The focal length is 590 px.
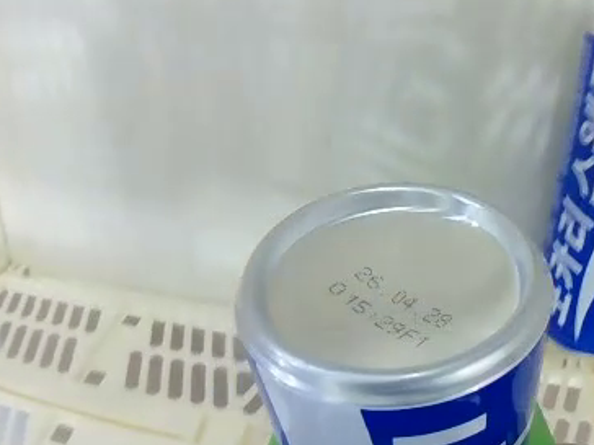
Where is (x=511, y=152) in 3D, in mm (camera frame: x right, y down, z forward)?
(90, -31, 237)

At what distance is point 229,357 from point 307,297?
20.6cm

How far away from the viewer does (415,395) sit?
0.263 ft

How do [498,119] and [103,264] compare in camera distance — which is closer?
[498,119]

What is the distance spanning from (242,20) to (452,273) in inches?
7.05

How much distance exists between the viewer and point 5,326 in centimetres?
30.0

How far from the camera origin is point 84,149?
290 mm

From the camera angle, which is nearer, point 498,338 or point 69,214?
point 498,338

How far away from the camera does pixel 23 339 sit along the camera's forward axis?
0.292 m

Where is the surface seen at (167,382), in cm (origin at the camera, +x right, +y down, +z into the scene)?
(-6.4, 7.6, 27.4)

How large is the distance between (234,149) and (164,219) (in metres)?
0.058

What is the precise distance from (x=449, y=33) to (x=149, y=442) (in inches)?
8.35

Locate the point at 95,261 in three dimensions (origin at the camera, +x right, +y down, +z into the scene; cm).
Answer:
(-11.6, 2.1, 32.5)

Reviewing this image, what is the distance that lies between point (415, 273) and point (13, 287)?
302 millimetres

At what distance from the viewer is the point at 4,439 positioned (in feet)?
0.769

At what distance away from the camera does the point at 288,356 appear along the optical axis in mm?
87

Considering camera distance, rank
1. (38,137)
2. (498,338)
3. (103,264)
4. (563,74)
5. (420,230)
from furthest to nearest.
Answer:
1. (103,264)
2. (38,137)
3. (563,74)
4. (420,230)
5. (498,338)

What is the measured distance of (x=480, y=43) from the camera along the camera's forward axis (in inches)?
8.60

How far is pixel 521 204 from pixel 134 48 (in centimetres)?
18.8

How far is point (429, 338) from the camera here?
85 millimetres

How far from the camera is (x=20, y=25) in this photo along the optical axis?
263 millimetres

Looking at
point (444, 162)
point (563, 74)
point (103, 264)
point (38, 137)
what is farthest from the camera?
point (103, 264)
